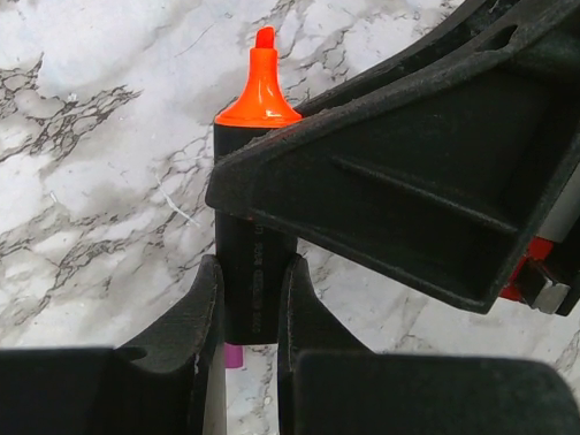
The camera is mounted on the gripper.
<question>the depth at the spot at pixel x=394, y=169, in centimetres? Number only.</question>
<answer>11.4</answer>
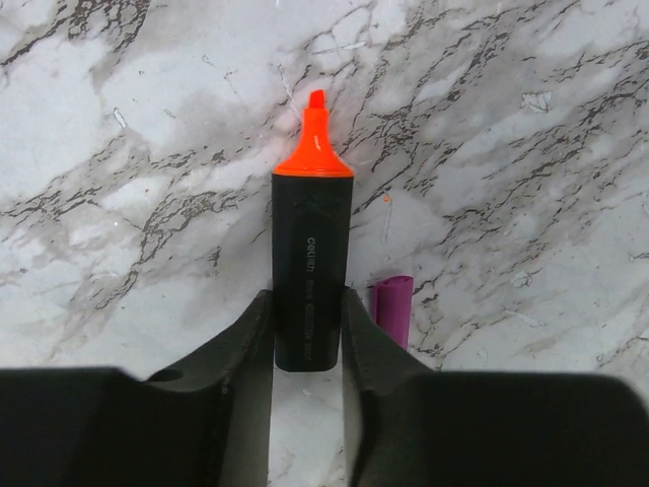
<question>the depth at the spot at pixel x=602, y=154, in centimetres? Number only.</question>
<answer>15.3</answer>
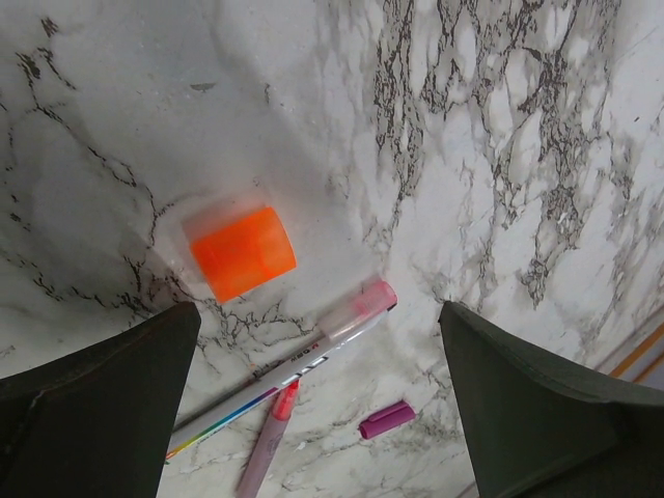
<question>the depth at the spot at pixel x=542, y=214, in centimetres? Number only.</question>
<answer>25.1</answer>
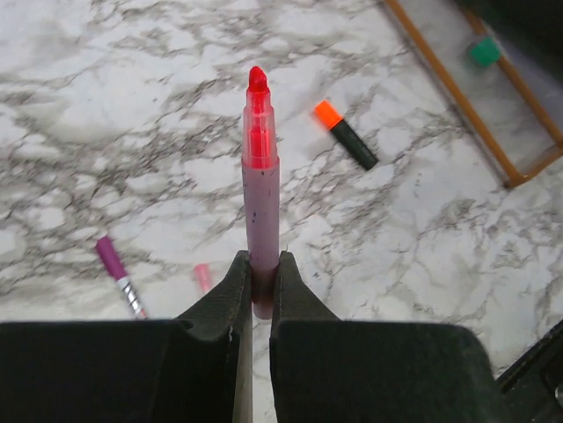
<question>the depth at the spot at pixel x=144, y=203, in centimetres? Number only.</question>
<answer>34.5</answer>
